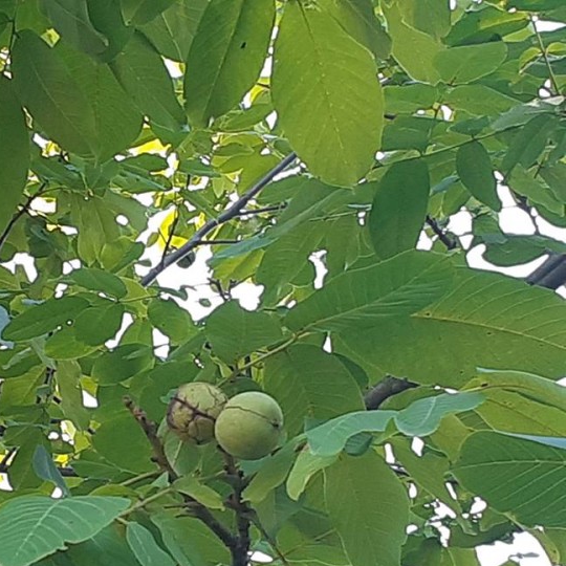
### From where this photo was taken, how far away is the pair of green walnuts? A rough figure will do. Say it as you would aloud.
Ninety-eight centimetres

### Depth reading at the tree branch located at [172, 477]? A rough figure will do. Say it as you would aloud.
One hundred four centimetres

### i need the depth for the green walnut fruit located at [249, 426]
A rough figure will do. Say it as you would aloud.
Ninety-seven centimetres

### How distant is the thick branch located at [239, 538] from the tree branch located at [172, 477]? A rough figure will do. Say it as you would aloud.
Seven centimetres

